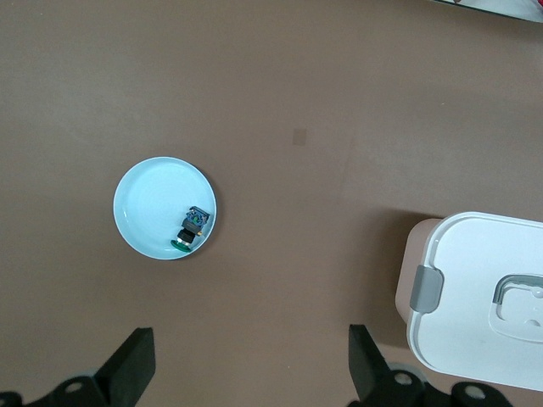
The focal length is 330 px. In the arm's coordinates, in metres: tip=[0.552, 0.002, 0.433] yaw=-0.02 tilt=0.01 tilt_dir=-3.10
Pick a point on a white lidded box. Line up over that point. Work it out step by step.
White lidded box: at (484, 297)
Where the gripper would land: (271, 219)
Error right in the image ~ 0.296 m
Error up in the image ~ -0.095 m
Image right, in the arm's axes = (cos(yaw), sin(yaw)) = (cos(-0.02), sin(-0.02)) = (1.000, -0.020)
Image up, in the arm's axes = (-sin(yaw), cos(yaw)) = (0.020, 1.000)
Move = error right * image right + error up * image up = 0.296 * (1.000, -0.020) + (-0.095) * (0.020, 1.000) = (0.294, -0.101) m
New position = tip + move = (0.552, 0.002) + (0.294, -0.101) = (0.846, -0.099) m
Length of the move = sqrt(0.294**2 + (-0.101)**2) = 0.311 m
Lined up before the move (within 0.02 m)? 0.311 >= 0.02, so no
